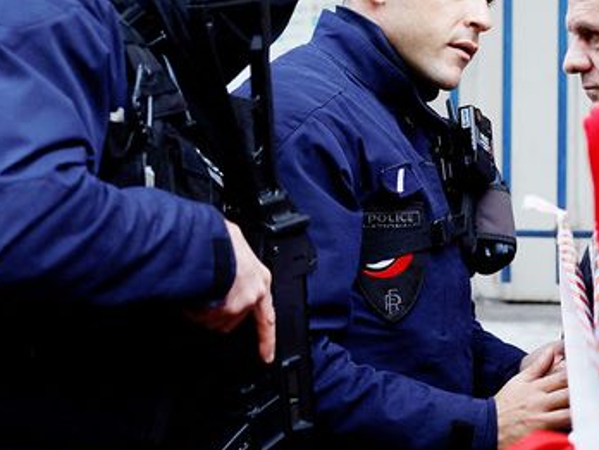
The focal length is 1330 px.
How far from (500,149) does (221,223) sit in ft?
7.19

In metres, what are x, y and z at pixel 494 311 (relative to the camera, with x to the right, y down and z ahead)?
(0.56, 0.25, 3.77)

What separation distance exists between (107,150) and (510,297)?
7.17 ft

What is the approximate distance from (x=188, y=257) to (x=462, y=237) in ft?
2.83

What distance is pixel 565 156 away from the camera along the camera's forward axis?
12.1ft

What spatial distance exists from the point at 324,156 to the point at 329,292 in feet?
0.74

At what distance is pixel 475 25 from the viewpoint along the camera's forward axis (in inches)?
97.0

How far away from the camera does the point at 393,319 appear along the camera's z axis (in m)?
2.22

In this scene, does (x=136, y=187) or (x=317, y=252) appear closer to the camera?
(x=136, y=187)

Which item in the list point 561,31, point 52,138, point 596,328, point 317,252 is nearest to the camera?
point 596,328

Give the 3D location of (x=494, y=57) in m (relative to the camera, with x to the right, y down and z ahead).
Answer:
(0.56, -0.48, 3.76)

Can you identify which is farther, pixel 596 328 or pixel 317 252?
pixel 317 252

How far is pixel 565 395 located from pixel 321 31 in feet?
2.74

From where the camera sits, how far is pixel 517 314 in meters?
3.73

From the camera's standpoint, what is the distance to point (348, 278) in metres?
2.08

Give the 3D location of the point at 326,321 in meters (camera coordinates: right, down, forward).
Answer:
(0.04, 0.15, 2.09)

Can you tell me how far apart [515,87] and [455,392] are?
1587mm

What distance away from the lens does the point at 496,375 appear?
8.28ft

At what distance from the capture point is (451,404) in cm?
216

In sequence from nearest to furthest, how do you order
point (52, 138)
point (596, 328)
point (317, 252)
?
point (596, 328)
point (52, 138)
point (317, 252)

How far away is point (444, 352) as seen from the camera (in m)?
2.30

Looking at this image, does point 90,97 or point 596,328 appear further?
point 90,97

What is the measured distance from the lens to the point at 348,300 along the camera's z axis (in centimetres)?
210
